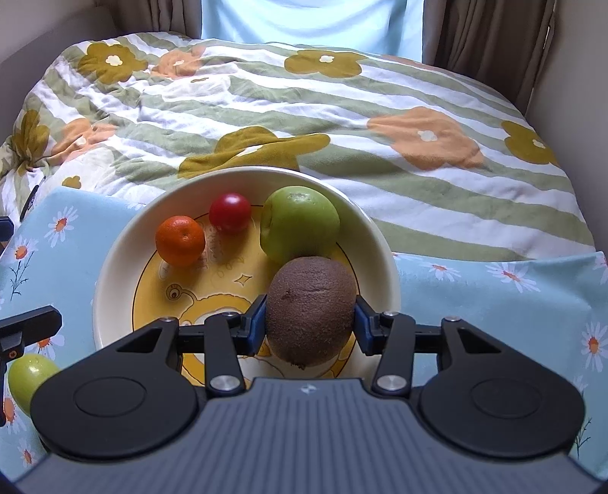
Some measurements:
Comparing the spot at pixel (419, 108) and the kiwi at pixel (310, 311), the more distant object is the spot at pixel (419, 108).
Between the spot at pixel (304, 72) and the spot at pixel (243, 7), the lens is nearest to the spot at pixel (304, 72).
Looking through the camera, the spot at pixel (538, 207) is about 451 mm away.
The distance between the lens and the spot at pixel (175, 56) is 922 mm.
